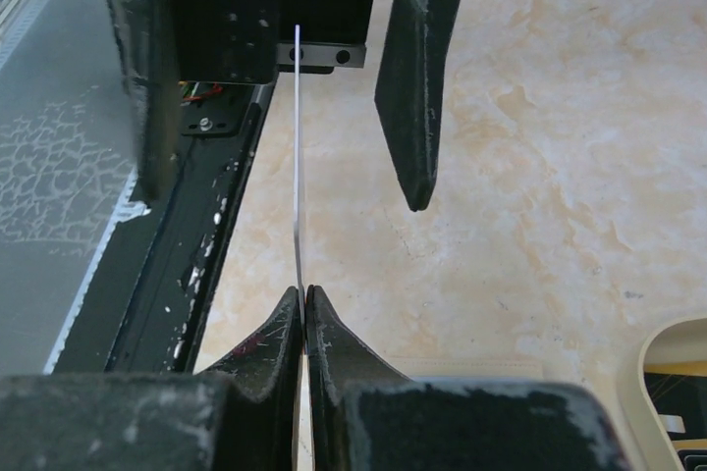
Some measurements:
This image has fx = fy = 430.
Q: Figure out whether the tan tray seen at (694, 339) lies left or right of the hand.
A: Right.
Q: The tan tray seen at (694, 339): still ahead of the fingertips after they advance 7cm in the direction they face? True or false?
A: False.
